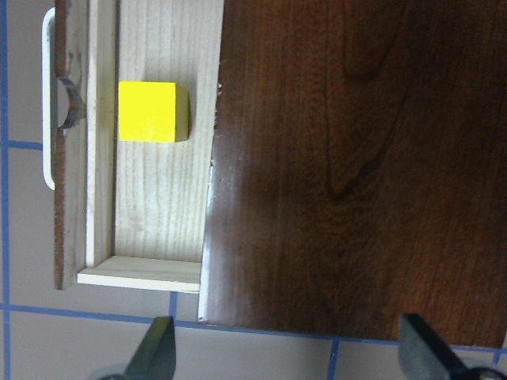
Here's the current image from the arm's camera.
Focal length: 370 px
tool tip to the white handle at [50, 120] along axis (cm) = 18.6
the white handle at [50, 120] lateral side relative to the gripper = left
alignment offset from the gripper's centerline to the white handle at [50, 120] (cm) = 20.1 to the left, then 10.2 up
